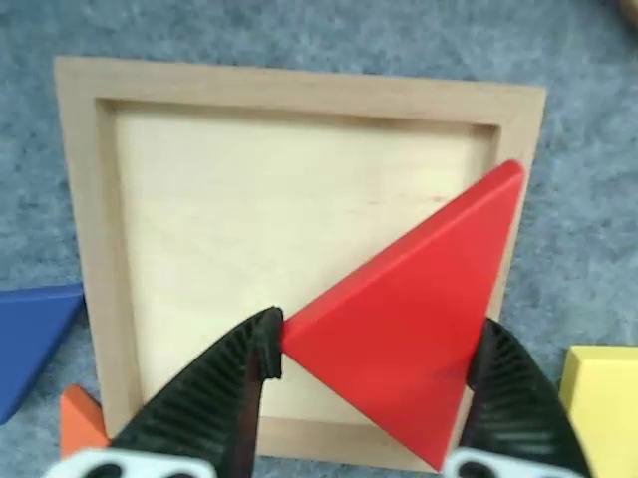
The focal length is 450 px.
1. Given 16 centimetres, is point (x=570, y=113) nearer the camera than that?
yes
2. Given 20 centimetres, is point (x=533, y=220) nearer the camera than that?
yes
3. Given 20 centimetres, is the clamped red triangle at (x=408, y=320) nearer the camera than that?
yes
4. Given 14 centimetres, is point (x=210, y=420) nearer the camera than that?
yes
